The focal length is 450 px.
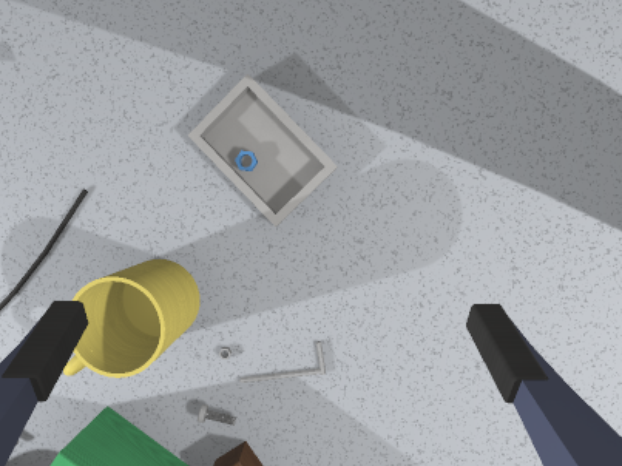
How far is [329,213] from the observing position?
1.257ft

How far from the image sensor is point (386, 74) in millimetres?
371

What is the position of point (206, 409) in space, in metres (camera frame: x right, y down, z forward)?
(-0.093, 0.154, 0.390)

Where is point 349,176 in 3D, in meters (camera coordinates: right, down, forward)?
(0.031, -0.048, 0.380)

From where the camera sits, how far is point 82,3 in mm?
374

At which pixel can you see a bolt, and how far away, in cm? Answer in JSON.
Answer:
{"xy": [215, 415], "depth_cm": 39.3}

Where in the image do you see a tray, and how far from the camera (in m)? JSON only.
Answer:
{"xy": [272, 147], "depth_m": 0.377}

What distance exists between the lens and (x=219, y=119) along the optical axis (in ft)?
1.22

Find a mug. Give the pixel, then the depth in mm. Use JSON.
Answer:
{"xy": [133, 317], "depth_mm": 393}

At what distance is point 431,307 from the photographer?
387 mm

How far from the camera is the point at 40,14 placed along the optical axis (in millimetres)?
376

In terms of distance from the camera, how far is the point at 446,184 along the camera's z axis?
0.38 meters

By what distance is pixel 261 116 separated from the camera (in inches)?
14.75

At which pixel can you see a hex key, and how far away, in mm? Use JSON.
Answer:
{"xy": [292, 374], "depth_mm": 392}
